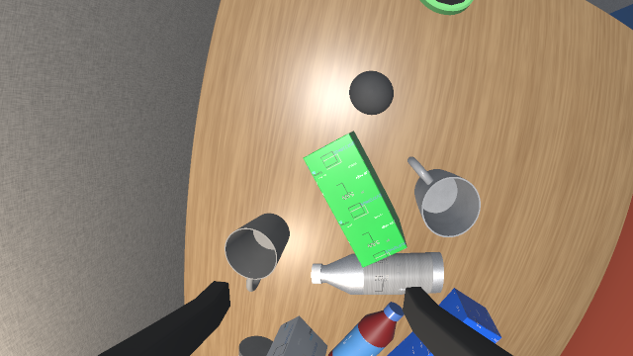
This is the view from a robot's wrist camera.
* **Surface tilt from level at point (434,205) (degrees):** 0
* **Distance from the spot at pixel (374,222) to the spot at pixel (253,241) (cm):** 21.6
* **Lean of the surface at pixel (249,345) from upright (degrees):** 0
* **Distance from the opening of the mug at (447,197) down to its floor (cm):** 8.2
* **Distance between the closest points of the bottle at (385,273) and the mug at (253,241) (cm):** 4.6
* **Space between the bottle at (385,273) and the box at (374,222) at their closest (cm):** 2.0
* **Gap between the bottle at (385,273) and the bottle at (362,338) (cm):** 2.2
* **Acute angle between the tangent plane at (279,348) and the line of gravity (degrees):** 0
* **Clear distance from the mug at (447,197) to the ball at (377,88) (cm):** 6.6
